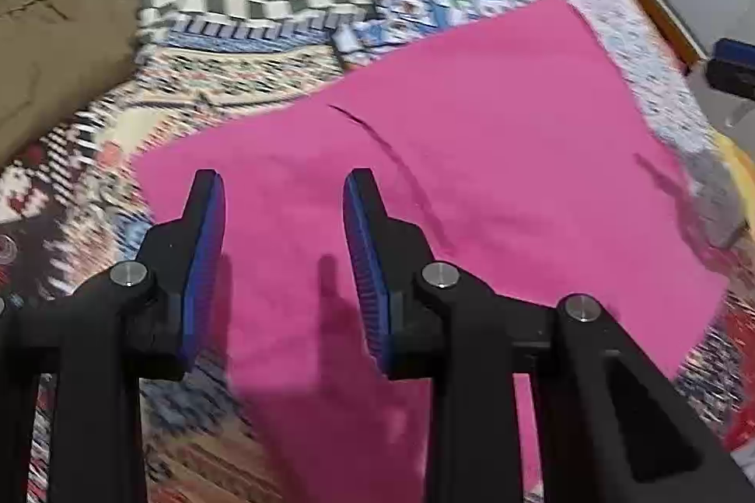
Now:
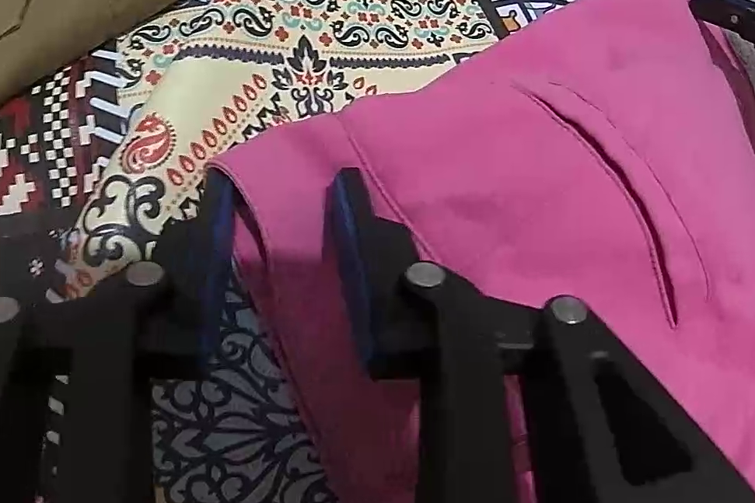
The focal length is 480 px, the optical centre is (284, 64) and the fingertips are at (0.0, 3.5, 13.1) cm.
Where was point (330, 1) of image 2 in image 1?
[220, 68]
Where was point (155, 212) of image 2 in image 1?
[114, 192]
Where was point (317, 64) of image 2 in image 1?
[211, 107]
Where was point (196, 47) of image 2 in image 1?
[134, 103]
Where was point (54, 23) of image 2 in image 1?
[50, 98]
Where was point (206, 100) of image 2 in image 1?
[140, 131]
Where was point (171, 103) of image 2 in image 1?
[120, 134]
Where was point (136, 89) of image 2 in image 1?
[103, 132]
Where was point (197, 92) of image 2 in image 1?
[135, 127]
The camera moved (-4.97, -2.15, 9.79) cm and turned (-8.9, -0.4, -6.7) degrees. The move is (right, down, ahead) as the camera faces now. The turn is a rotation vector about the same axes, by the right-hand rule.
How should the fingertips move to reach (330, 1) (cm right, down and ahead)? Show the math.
Match in image 1: (220, 68)
Lens distortion: small
Without the rotation = (220, 68) rotated by (8.9, 0.4, 6.7) degrees = (227, -14)
Parallax in x = 227 - 330 = -103 px
Pixels from centre = 227 - 284 = -57 px
Depth = (focal length * move right - pixels from centre * move ahead) / parallax = (480 * (-4.97) - (-57) * 9.79) / (-103) = (-2385.6 - (-558.03)) / (-103) = -1827.57 / (-103) = 17.7 cm
Right of the camera = (x - centre x) * depth / focal length = (330 - 284) * 17.7 / 480 = 1.7 cm
Down from the camera = (y - centre y) * depth / focal length = (1 - 64) * 17.7 / 480 = -2.3 cm
Offset = (right, down, depth) - fingertips = (1.7, -2.3, 17.7) - (0.0, 3.5, 13.1) = (1.7, -5.8, 4.6) cm
Between the fingers? no
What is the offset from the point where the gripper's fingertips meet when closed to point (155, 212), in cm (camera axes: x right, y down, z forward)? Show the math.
Match in image 1: (114, 192)
Lens distortion: large, but it mostly cancels out here
Without the rotation = (114, 192) rotated by (8.9, 0.4, 6.7) degrees = (113, 95)
Parallax in y = 95 - 212 = -117 px
Pixels from centre = 95 - 64 = 31 px
Depth = (focal length * move down - pixels from centre * move ahead) / parallax = (480 * (-2.15) - 31 * 9.79) / (-117) = (-1032 - 303.49) / (-117) = -1335.49 / (-117) = 11.4 cm
Right of the camera ≈ -3.3 cm
Down from the camera ≈ 3.7 cm
Offset = (right, down, depth) - fingertips = (-3.3, 3.7, 11.4) - (0.0, 3.5, 13.1) = (-3.3, 0.2, -1.7) cm
Between the fingers? maybe
